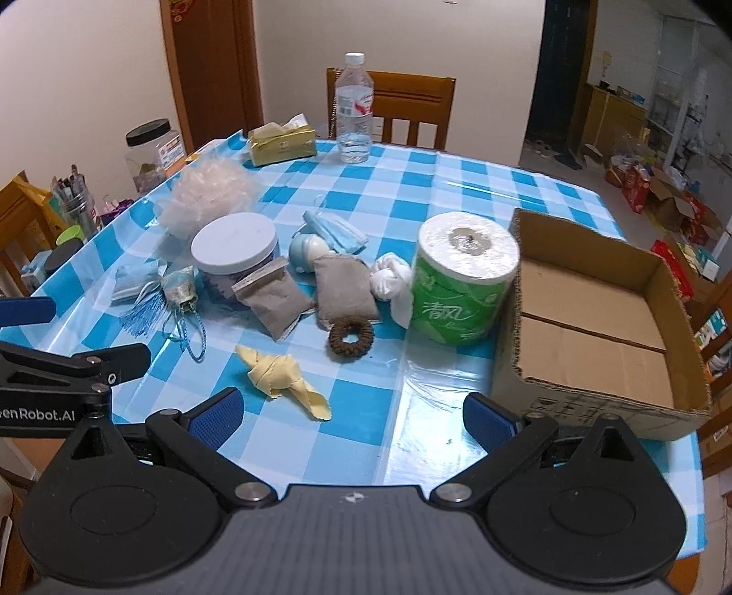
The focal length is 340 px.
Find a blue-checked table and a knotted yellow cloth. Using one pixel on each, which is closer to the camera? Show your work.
Blue-checked table: pixel (458, 192), depth ≈ 54.4 cm
Knotted yellow cloth: pixel (279, 373), depth ≈ 29.0 cm
Compare the depths: 29.0 < 54.4
Closer to the camera: knotted yellow cloth
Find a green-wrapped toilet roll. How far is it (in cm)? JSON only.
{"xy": [462, 284], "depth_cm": 27.2}
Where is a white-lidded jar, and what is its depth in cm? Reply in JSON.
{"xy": [234, 250], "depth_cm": 33.0}
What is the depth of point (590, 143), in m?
2.587
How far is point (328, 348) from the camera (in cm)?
33.5
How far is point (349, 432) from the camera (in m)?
0.278
